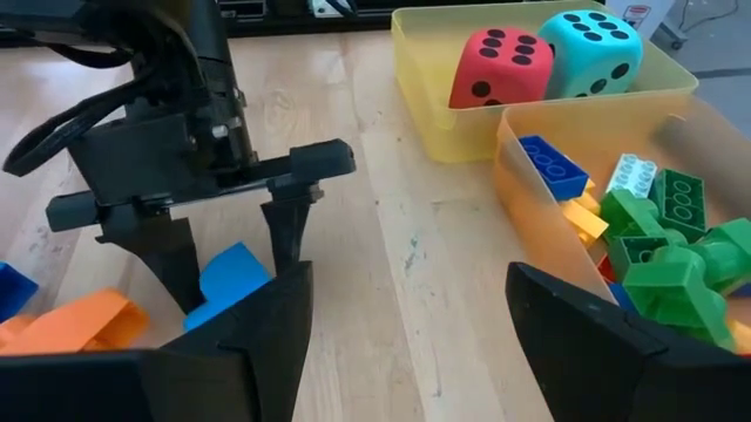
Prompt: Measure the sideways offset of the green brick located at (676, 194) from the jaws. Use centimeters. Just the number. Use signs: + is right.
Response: 23.5

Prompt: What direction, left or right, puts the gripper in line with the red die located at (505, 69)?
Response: right

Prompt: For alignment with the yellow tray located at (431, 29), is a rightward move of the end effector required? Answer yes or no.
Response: yes

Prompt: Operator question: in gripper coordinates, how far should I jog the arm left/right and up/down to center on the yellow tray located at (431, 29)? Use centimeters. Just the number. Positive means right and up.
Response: (4.9, 9.9)

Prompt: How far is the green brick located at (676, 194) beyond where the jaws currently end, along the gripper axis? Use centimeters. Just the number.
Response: 20.1

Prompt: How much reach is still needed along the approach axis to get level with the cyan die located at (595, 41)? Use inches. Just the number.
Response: 11.2

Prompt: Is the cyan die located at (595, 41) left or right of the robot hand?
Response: right

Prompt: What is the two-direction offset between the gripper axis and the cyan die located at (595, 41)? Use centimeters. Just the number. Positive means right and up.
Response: (18.8, 8.2)

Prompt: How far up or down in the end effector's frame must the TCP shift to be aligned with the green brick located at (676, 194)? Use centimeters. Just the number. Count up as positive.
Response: -3.8

